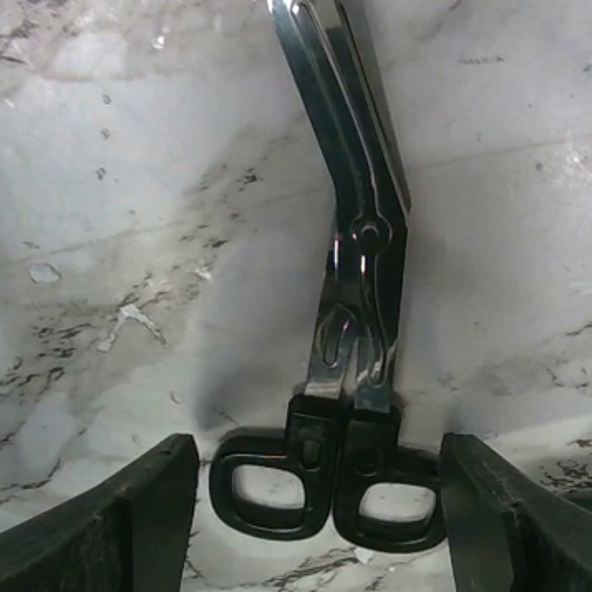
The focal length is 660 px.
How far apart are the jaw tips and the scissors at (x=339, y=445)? 0.7 cm
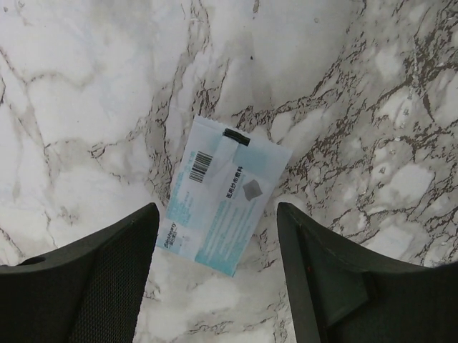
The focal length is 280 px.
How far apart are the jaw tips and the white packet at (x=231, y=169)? 3.1 cm
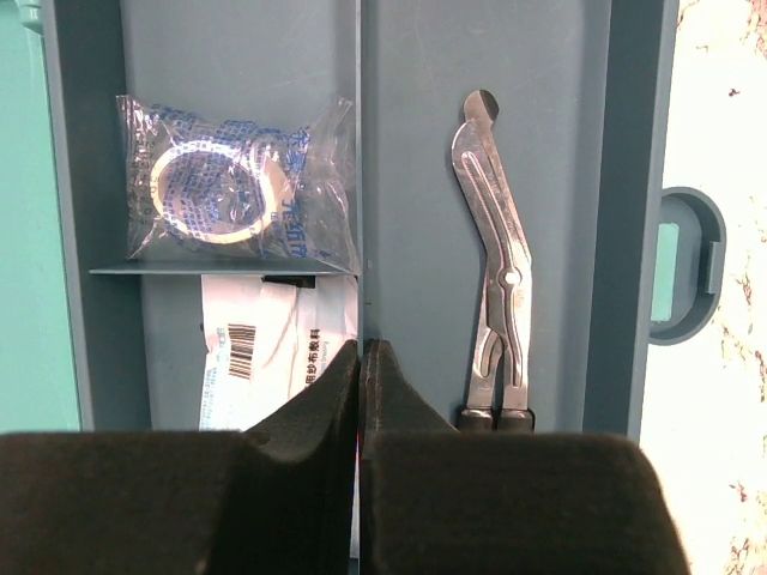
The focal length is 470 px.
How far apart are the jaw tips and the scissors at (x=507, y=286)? 4.9 cm
